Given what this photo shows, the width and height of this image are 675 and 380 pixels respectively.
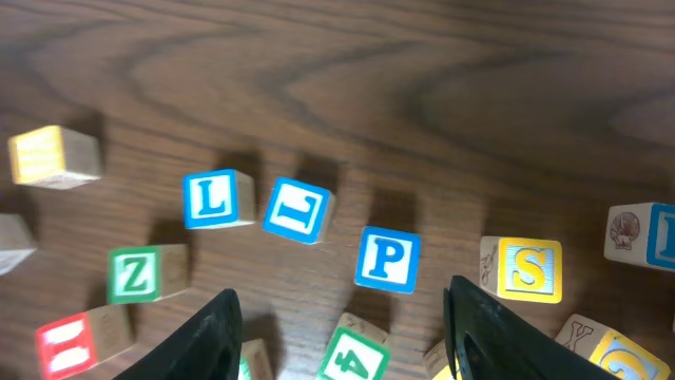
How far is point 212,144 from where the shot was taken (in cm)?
22.6

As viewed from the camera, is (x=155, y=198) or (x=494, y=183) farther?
(x=155, y=198)

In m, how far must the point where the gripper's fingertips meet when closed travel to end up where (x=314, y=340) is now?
0.122

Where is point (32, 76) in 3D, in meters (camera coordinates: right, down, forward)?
(-0.222, -0.082, 0.249)

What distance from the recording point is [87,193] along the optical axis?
0.759ft

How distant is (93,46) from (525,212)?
0.314 m

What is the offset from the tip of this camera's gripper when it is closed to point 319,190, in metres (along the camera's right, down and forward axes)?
(-0.008, -0.034, 0.089)

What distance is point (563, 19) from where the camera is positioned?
0.212 meters

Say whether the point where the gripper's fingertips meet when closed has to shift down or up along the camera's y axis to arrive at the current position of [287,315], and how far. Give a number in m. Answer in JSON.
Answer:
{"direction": "down", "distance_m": 0.042}

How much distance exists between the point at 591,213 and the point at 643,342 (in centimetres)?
7.2

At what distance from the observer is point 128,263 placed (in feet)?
0.623

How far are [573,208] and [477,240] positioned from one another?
0.190 ft

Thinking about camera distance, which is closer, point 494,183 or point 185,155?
point 494,183

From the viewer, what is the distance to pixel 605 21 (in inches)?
8.22

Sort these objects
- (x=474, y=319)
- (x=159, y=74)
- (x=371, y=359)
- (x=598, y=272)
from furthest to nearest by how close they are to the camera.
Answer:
1. (x=159, y=74)
2. (x=598, y=272)
3. (x=371, y=359)
4. (x=474, y=319)

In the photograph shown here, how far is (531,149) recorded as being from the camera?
204mm

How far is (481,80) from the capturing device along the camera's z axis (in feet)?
0.697

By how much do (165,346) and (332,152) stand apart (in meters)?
0.163

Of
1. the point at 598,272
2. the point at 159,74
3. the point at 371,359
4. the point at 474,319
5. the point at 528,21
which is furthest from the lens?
the point at 159,74

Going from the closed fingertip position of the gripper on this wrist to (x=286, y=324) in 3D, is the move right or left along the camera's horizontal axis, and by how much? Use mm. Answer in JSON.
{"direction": "left", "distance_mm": 29}

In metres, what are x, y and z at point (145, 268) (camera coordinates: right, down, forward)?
(-0.105, 0.044, 0.188)

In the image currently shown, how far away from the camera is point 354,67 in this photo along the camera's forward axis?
0.223 metres

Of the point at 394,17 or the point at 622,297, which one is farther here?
the point at 394,17

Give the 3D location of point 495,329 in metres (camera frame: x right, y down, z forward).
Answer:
(0.032, 0.028, 0.067)

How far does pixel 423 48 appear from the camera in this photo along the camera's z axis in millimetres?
219

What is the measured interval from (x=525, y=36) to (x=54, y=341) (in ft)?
1.084

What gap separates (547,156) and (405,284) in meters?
0.117
